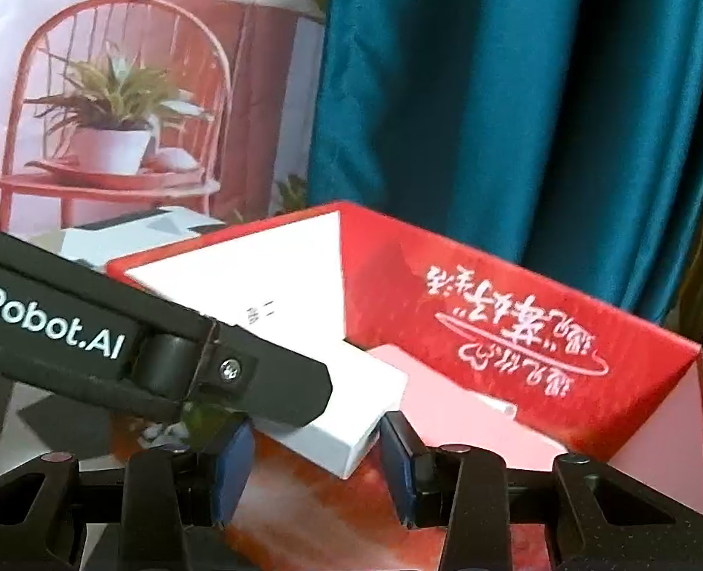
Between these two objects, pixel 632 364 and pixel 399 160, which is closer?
pixel 632 364

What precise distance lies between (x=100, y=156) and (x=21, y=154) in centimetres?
15.3

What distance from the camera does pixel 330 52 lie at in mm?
516

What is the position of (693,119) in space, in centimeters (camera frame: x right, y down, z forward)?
(34.2, -16.5, 44.4)

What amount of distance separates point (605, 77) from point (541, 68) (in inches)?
2.67

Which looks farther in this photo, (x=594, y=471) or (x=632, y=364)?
(x=632, y=364)

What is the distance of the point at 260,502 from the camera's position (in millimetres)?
231

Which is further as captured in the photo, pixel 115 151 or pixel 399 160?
pixel 115 151

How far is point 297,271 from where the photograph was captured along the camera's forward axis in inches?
15.53

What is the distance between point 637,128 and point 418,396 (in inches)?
12.46

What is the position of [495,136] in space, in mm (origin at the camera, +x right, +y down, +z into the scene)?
(132, -136, 474)

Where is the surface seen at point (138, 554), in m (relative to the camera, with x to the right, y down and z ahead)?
(-0.027, 0.035, 0.060)

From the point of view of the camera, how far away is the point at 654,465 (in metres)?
0.268

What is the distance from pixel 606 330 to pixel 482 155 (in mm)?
214

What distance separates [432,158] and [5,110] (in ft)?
2.498

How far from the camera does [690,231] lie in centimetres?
49.4

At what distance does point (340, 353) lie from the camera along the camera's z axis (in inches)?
6.05

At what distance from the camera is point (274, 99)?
1.005 meters

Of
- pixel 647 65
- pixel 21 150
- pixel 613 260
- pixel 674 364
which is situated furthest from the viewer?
pixel 21 150

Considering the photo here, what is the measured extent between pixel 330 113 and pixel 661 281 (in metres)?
0.401

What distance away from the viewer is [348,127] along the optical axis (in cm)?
56.1

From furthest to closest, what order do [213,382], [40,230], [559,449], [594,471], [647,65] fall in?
1. [40,230]
2. [647,65]
3. [559,449]
4. [213,382]
5. [594,471]

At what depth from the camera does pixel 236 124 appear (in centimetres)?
99.6
